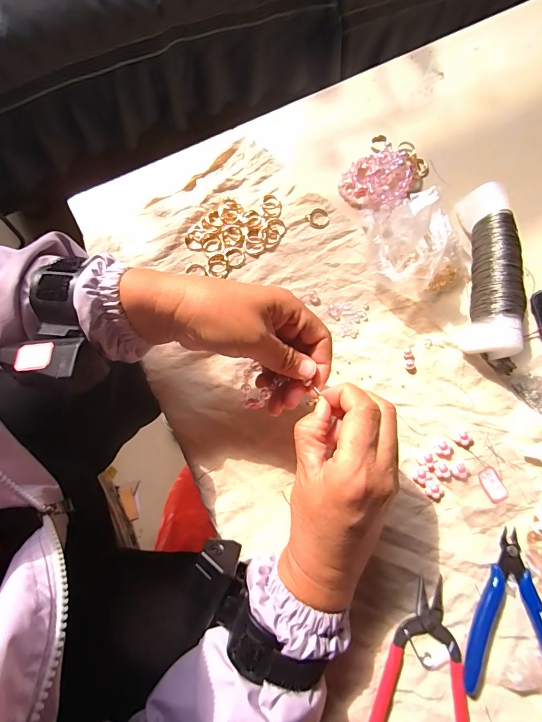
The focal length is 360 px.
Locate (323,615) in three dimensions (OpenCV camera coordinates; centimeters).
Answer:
(3.5, 17.1, 23.9)

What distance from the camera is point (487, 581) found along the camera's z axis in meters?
0.294

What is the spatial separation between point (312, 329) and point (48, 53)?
786 millimetres

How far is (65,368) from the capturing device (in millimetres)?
229

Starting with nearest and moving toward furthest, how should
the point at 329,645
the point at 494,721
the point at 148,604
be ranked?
1. the point at 329,645
2. the point at 494,721
3. the point at 148,604

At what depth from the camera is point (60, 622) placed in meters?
0.170

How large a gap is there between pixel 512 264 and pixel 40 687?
428mm

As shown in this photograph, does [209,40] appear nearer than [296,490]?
No

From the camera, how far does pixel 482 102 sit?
1.430 ft

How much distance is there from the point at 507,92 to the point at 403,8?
62.0cm

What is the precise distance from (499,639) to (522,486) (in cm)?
12.2

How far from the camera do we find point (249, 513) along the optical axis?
31.3 cm

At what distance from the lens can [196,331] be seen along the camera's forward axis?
9.54 inches

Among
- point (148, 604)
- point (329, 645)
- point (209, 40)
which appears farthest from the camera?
point (209, 40)

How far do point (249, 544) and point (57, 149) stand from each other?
3.159 feet

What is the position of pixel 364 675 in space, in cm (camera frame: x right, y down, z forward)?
(7.3, 24.6, 27.9)

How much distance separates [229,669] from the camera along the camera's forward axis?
246 millimetres

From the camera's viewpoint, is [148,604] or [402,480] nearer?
[402,480]

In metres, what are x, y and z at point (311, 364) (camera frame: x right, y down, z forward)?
(0.031, 0.002, 0.276)

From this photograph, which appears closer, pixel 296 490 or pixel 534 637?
pixel 296 490

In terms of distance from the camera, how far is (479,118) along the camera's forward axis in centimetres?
43.1

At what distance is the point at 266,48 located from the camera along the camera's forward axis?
79.0 centimetres

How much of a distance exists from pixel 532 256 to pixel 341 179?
222 mm
